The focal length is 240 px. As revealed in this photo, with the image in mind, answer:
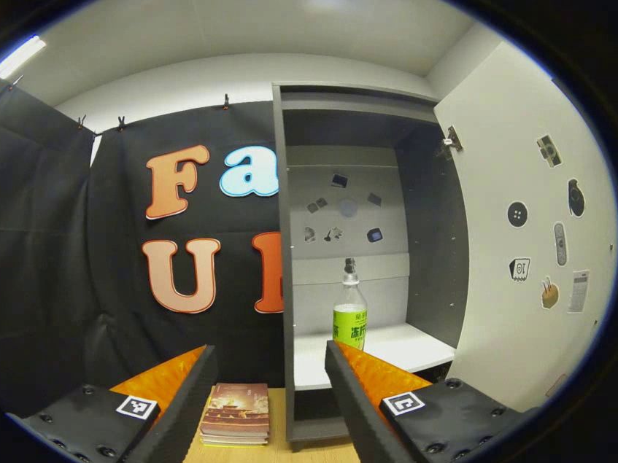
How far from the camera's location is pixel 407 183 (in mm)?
668

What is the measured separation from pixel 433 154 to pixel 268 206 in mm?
571

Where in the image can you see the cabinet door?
[521, 223]

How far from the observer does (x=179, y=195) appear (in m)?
0.801

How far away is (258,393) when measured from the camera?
51.9cm

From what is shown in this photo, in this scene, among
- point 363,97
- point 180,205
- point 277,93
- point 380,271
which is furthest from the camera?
point 180,205

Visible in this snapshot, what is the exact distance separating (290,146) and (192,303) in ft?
2.379

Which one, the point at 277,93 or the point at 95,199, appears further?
the point at 95,199

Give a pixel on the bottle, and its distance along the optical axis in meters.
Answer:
(350, 312), 0.385 meters

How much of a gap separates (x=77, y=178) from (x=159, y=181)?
43.4 centimetres

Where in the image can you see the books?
(238,412)

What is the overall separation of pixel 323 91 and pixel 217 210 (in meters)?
0.593

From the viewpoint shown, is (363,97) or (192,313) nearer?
(363,97)

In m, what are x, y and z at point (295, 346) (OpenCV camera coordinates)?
(-0.024, 0.333, 0.530)

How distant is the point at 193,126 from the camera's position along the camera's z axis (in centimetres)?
85.5

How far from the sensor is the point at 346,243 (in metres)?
0.670

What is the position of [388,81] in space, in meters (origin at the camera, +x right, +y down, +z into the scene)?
(0.584, -1.116, 1.179)

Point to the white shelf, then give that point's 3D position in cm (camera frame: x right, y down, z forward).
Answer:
[386,348], at (20.0, 31.1, 47.7)

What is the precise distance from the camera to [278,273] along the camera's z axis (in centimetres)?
78.1

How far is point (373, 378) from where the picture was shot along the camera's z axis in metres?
0.087

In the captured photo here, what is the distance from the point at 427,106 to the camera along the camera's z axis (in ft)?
1.492
